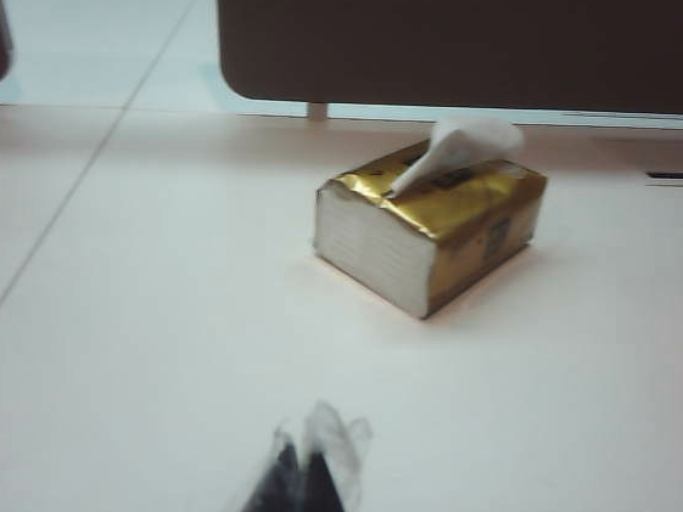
How far do I shift left or right to line up with the gold tissue box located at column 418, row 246?
A: 4.4 centimetres to the right
B: 4.4 centimetres to the left

A

how far do I still have to push forward to be even with the gold tissue box
A: 21.5 centimetres
B: 14.6 centimetres

A

